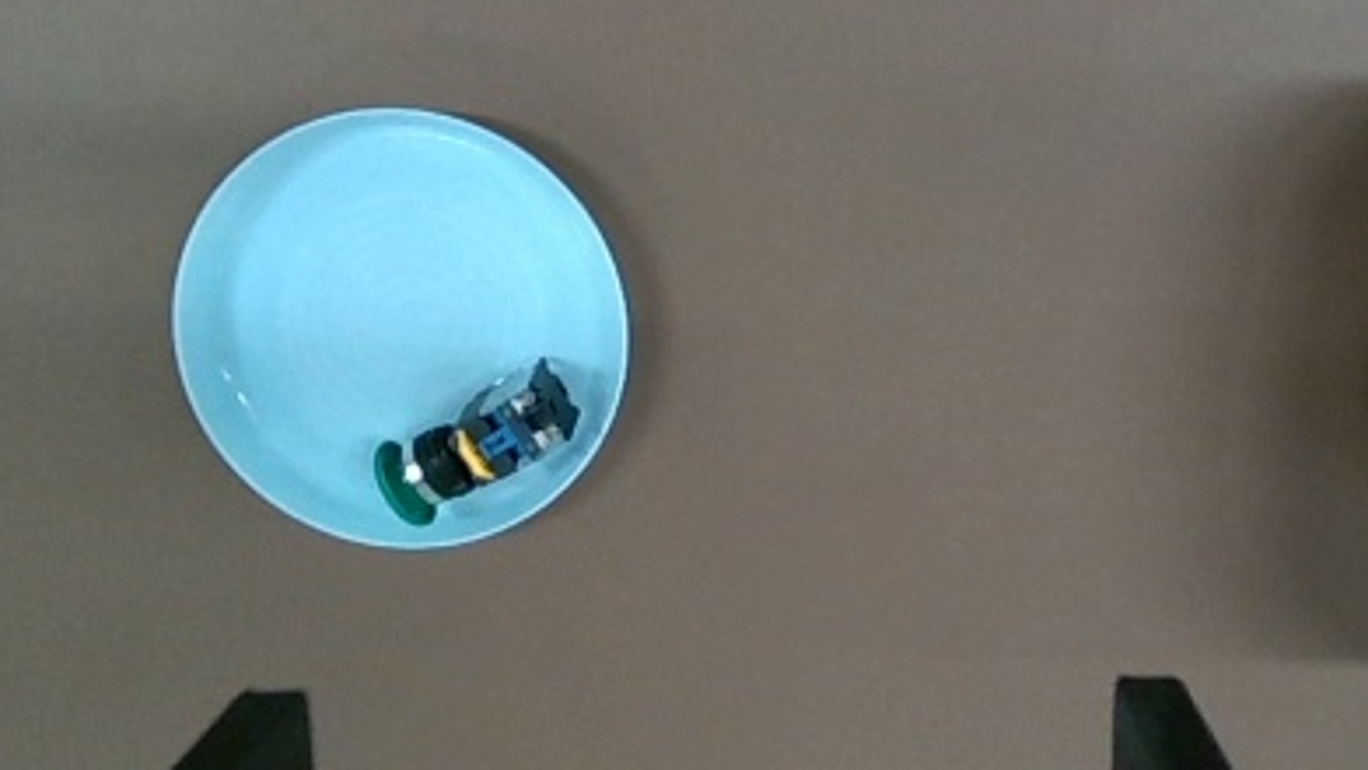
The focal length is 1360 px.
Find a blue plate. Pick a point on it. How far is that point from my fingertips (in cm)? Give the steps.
Where the fingertips would meet: at (723, 709), depth ≈ 16.4 cm
Blue plate: at (390, 260), depth ≈ 55.1 cm
Ahead = object depth - fingertip depth = 55.1 - 16.4 = 38.7 cm
Right of the fingertips ≈ -16.0 cm
Down from the fingertips ≈ -3.6 cm
Total distance = √(ahead² + right² + down²) = √(38.7² + (-16.0)² + (-3.6)²) = 42.0 cm
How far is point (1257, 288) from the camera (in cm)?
56.0
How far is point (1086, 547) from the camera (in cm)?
58.0
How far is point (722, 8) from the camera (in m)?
0.539
